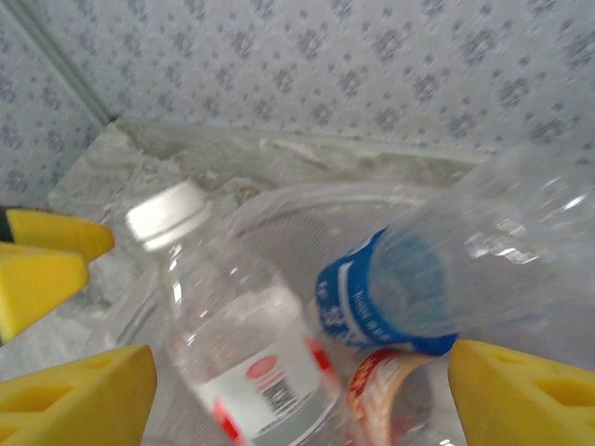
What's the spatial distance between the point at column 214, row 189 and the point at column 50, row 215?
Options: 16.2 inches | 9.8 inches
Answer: 16.2 inches
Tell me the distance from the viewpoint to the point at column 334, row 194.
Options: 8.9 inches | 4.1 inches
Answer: 8.9 inches
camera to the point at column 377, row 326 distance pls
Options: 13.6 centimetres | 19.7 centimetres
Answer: 19.7 centimetres
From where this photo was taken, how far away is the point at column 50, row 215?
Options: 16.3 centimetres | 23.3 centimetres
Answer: 23.3 centimetres
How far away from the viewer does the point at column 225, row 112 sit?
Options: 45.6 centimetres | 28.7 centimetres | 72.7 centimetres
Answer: 72.7 centimetres
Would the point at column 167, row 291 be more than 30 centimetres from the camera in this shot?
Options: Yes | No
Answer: No
